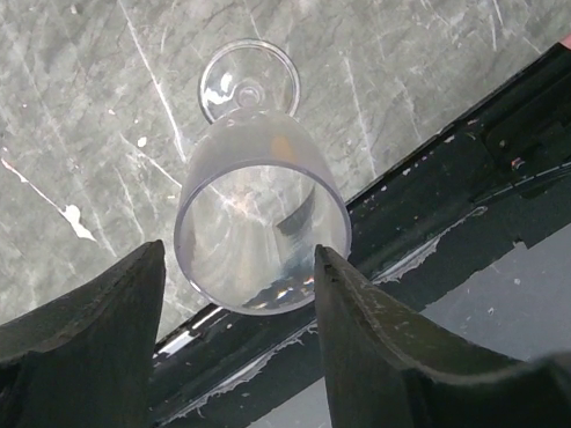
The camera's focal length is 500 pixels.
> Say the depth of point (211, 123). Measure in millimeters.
344 mm
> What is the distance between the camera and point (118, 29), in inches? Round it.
12 in
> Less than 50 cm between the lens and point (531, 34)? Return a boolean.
True
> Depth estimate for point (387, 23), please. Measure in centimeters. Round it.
33 cm
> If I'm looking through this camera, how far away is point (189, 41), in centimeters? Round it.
32 cm
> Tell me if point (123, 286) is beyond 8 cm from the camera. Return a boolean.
True
